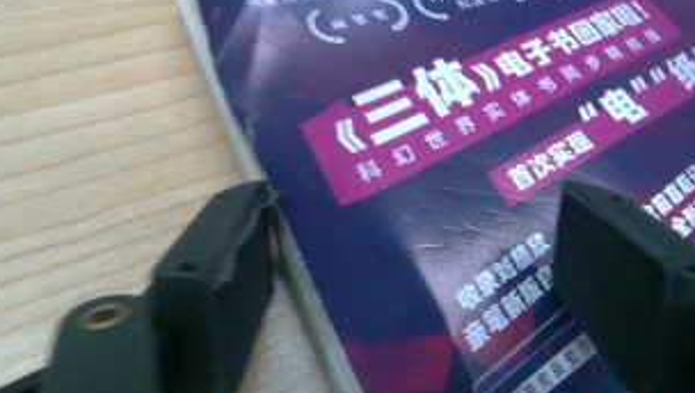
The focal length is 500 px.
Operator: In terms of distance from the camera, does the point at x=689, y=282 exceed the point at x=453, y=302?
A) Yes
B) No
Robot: B)
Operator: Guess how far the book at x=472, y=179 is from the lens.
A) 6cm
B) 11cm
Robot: B)
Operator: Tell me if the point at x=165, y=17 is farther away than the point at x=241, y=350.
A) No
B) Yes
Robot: B)
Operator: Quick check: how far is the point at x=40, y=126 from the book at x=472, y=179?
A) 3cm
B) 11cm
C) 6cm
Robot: B)
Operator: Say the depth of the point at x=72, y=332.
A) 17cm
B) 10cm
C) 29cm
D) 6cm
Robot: D)
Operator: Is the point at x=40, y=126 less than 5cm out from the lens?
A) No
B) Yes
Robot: A)
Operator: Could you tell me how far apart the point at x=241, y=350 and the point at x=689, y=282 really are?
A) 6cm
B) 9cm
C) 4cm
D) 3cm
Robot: A)
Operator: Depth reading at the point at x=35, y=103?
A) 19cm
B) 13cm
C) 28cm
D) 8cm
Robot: B)
